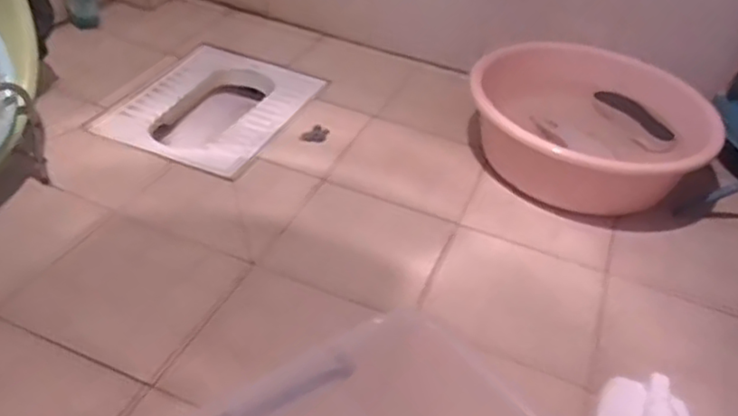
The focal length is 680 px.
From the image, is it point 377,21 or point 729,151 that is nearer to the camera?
point 729,151

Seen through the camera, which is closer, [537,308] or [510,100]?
[537,308]

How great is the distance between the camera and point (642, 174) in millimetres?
1326

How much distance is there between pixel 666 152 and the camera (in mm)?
1455

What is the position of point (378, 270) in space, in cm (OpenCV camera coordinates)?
(1.7, 11.3, 122.1)

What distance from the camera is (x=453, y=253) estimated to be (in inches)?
49.93

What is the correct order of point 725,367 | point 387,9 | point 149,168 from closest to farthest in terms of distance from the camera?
1. point 725,367
2. point 149,168
3. point 387,9

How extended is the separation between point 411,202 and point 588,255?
0.375 m

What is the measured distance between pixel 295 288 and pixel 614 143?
0.813 meters

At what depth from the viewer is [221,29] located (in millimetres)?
1887

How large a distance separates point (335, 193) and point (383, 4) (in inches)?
35.04

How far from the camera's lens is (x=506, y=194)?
1458mm

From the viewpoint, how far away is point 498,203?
4.731 feet

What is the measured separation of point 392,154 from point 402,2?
72.3 centimetres

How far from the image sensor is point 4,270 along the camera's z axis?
1.118m

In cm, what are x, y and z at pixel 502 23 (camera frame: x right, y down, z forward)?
(39.4, -54.6, 200.6)

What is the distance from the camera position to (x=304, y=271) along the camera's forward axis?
1.205 metres

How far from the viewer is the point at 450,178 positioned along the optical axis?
4.911 feet

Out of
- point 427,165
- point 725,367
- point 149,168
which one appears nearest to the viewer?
point 725,367

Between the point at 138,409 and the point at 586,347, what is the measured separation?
2.425 feet

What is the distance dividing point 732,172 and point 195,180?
4.167 feet

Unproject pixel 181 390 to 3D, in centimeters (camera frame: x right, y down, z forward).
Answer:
(-26.8, 26.1, 97.1)

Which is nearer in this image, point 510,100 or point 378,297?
point 378,297
